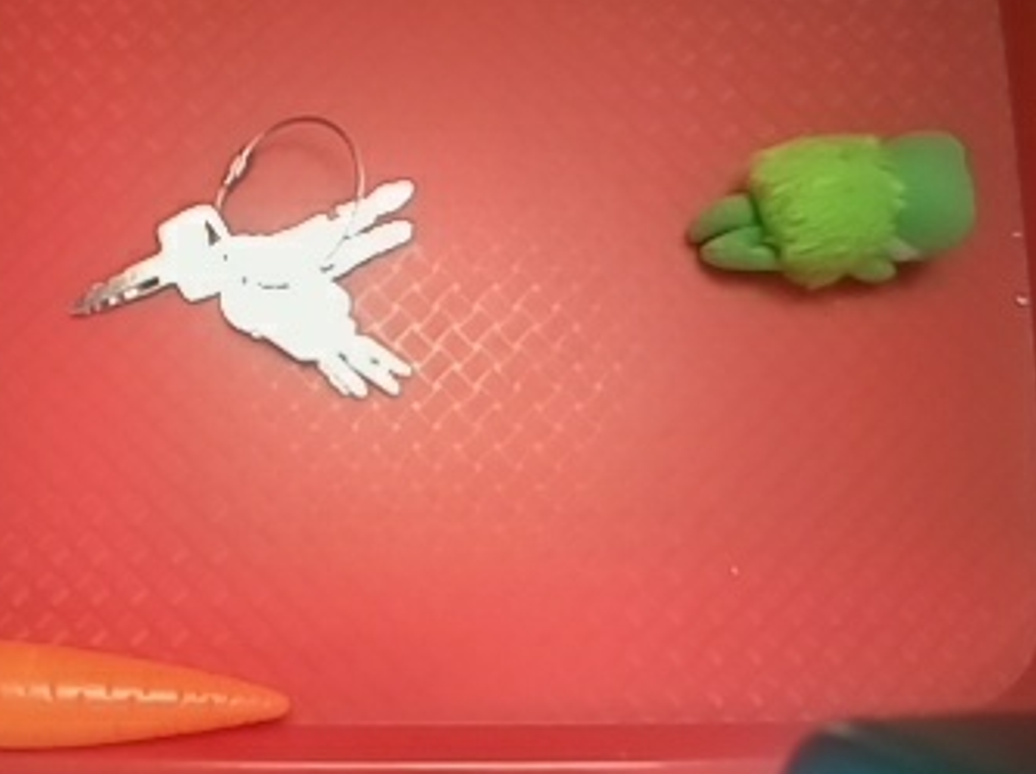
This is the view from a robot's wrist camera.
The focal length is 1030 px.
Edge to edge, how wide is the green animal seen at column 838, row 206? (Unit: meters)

Best guess: 0.042 m.

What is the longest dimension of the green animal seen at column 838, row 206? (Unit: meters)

Probably 0.075 m.

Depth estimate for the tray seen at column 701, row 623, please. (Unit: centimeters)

Somewhere near 29.7 cm.

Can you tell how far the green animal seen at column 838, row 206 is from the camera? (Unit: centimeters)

Around 27.6 cm.

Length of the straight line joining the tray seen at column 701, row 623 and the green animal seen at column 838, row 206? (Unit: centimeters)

Best guess: 12.2 cm.

